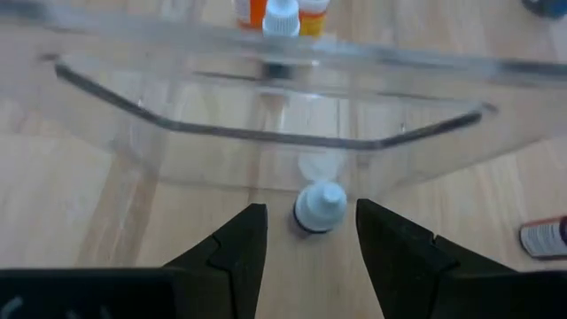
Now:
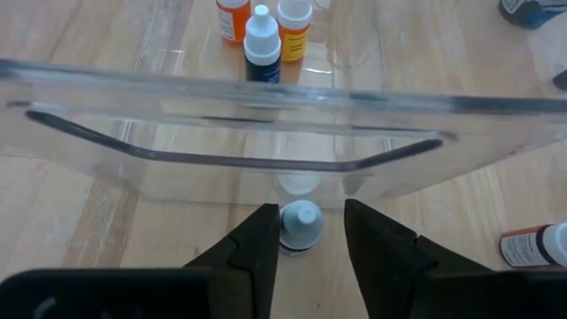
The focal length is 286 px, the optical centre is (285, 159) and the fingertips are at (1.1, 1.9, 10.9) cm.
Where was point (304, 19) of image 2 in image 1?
[323, 2]
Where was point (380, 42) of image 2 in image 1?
[396, 32]
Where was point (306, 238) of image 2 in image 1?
[328, 219]
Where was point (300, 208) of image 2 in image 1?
[325, 187]
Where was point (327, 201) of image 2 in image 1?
[347, 187]
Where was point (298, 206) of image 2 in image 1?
[322, 186]
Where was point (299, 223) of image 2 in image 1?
[323, 202]
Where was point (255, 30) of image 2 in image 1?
[276, 8]
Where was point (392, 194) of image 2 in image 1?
[410, 181]
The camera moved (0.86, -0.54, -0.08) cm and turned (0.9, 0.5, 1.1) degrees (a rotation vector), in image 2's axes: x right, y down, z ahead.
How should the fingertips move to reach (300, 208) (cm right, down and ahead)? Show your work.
Match in image 1: (325, 187)
Lens distortion: small
Without the rotation = (325, 187) rotated by (-0.9, -0.5, -1.1) degrees = (323, 191)
Parallax in x = 323 - 300 = 23 px
Pixels from centre = 323 - 285 = 38 px
Depth = (focal length · move right - pixels from centre · move ahead) / parallax = (286 · 0.86 - 38 · (-0.08)) / 23 = (245.96 - (-3.04)) / 23 = 249 / 23 = 10.8 cm
Right of the camera = (x - centre x) · depth / focal length = (300 - 285) · 10.8 / 286 = 0.6 cm
Down from the camera = (y - centre y) · depth / focal length = (208 - 159) · 10.8 / 286 = 1.9 cm
From the fingertips = (right, down, depth) - fingertips = (0.6, 1.9, 10.8) - (1.1, 1.9, 10.9) = (-0.5, 0.0, -0.1) cm
If I closed now, would that point be between the fingertips? yes
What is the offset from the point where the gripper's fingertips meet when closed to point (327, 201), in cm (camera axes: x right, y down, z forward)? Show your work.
Match in image 1: (347, 187)
Lens distortion: small
Without the rotation = (347, 187) rotated by (-0.9, -0.5, -1.1) degrees = (345, 190)
Parallax in x = 345 - 327 = 18 px
Pixels from centre = 345 - 285 = 60 px
Depth = (focal length · move right - pixels from centre · move ahead) / parallax = (286 · 0.86 - 60 · (-0.08)) / 18 = (245.96 - (-4.8)) / 18 = 250.76 / 18 = 13.9 cm
Right of the camera = (x - centre x) · depth / focal length = (327 - 285) · 13.9 / 286 = 2.0 cm
Down from the camera = (y - centre y) · depth / focal length = (201 - 159) · 13.9 / 286 = 2.0 cm
From the fingertips = (right, down, depth) - fingertips = (2.0, 2.0, 13.9) - (1.1, 1.9, 10.9) = (0.9, 0.1, 3.0) cm
If I closed now, would that point be between the fingertips? no
